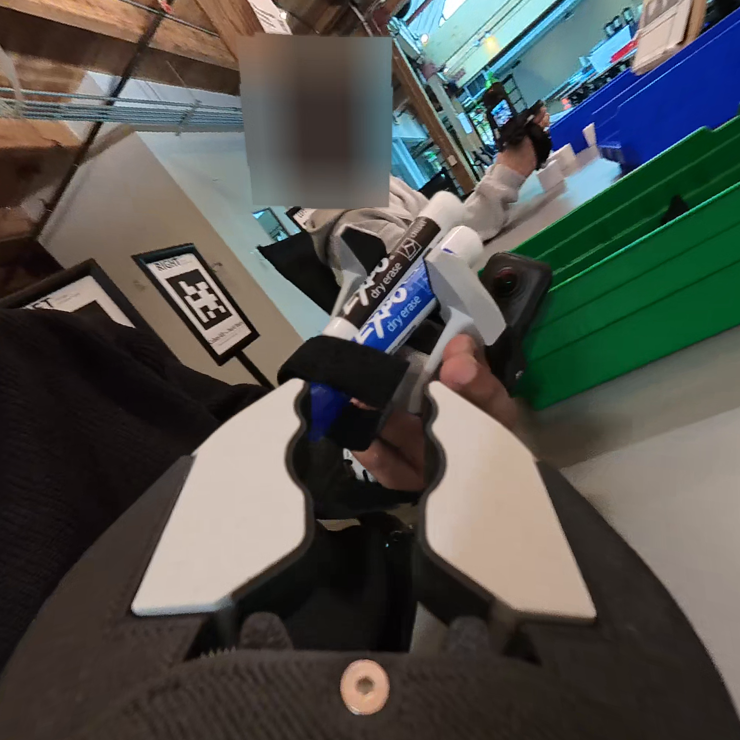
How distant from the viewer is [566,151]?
1168 millimetres

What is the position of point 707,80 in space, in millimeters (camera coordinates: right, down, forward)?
(448, -376, 583)

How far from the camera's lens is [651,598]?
0.205 feet

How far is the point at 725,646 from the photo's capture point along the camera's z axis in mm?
156

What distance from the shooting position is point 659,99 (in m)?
0.603

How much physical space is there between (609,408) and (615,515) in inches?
4.25

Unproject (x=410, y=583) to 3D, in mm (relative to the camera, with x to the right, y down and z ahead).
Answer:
(34, 187, 329)

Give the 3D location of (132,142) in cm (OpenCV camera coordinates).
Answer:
(-217.6, -202.3, 391.5)

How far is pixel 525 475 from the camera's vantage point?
0.088 m

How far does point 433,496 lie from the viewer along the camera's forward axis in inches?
3.23

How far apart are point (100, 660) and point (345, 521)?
38.6 centimetres

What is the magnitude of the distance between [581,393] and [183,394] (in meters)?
0.373

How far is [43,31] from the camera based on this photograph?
3107mm

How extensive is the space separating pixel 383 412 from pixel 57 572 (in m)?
0.234

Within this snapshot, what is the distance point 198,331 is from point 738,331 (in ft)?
3.284

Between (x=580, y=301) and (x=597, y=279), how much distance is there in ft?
0.061

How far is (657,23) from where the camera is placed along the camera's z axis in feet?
3.144

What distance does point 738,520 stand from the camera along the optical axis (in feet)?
0.637
